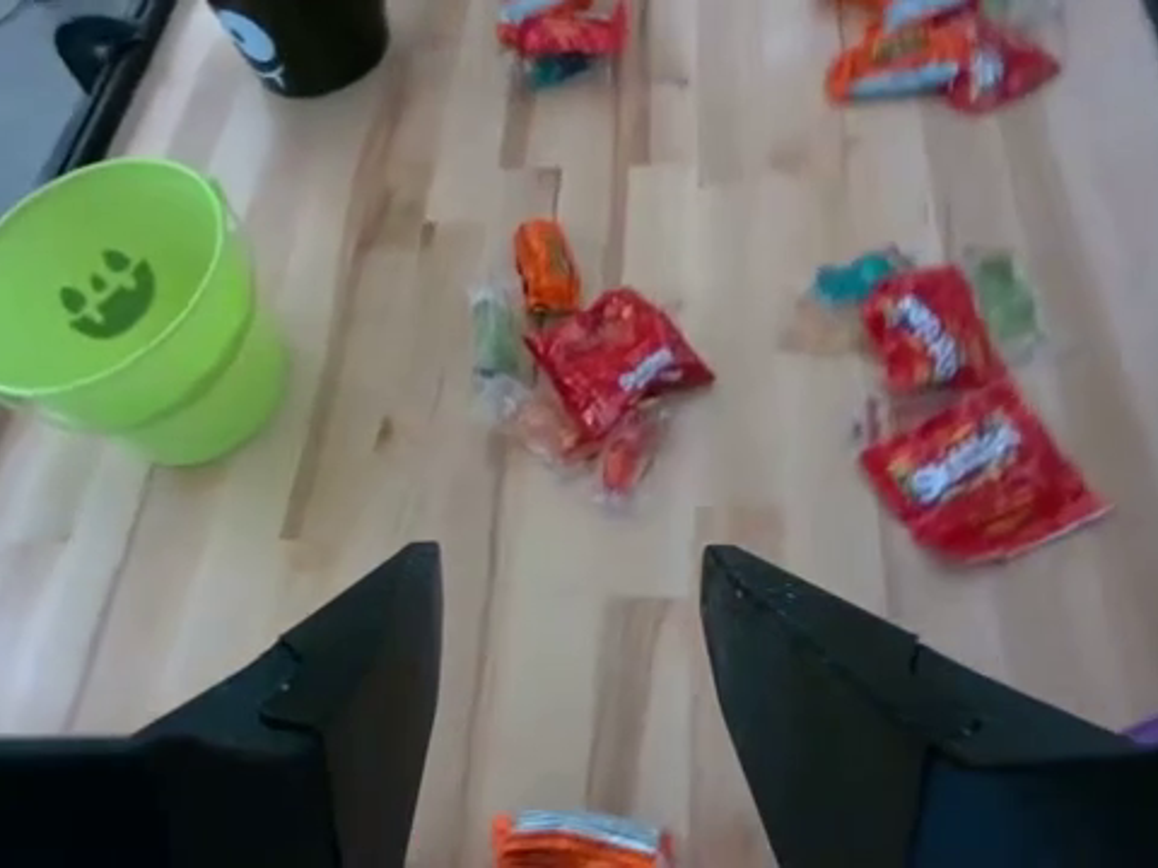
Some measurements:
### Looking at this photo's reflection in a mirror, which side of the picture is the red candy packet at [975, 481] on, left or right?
left

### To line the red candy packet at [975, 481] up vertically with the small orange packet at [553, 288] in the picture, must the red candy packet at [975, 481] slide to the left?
yes

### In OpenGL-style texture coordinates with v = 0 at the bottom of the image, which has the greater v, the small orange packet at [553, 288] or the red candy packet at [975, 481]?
the small orange packet

